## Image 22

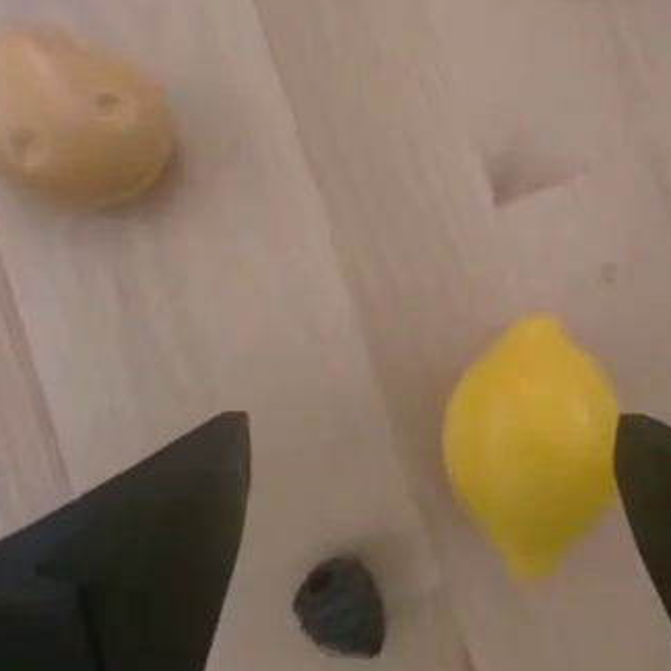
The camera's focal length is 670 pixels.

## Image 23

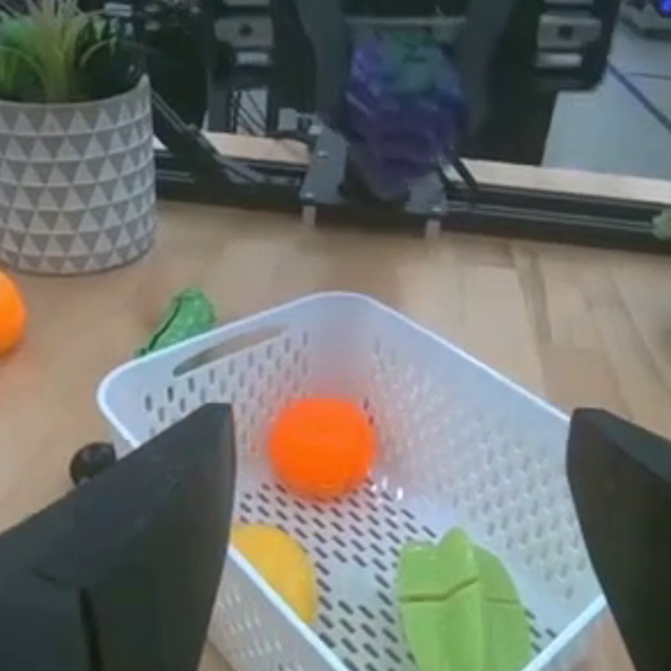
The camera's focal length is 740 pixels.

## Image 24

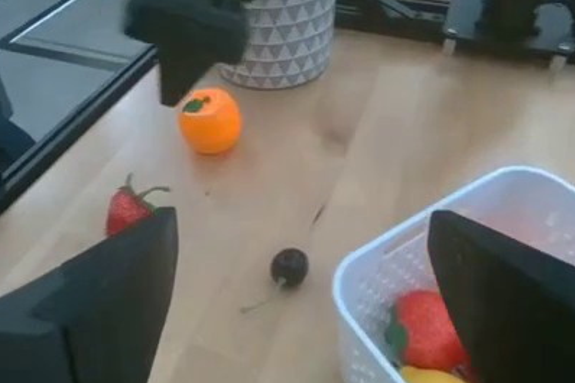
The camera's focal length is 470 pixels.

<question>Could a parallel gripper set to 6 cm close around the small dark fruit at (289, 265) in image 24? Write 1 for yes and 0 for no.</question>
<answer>1</answer>
